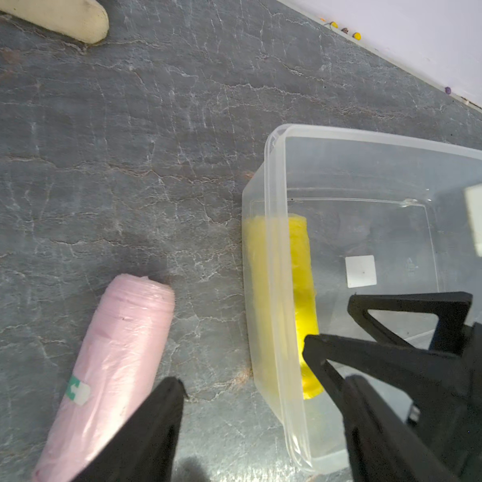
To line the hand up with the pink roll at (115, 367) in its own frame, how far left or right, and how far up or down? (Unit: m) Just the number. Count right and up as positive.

(-0.081, -0.045)

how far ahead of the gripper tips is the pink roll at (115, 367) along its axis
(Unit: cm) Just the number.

4.5

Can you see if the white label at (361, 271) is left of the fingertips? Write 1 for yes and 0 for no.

0

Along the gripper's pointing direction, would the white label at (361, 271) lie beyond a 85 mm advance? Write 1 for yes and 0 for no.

1

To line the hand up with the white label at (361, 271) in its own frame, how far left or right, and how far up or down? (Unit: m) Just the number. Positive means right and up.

(0.114, -0.076)

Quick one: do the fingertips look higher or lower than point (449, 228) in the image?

lower

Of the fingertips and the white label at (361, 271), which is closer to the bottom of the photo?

the fingertips

